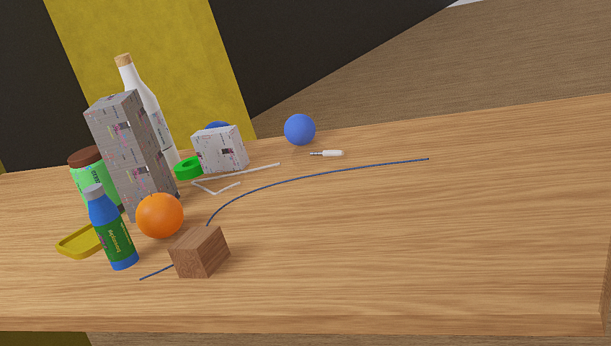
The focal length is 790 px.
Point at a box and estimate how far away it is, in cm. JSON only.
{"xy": [220, 149], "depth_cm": 138.4}
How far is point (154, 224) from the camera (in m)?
1.179
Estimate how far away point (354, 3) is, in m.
5.100
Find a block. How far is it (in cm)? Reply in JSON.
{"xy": [199, 252], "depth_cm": 103.5}
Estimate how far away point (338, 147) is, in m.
1.343
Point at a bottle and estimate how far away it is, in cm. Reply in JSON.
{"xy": [110, 228], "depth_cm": 113.3}
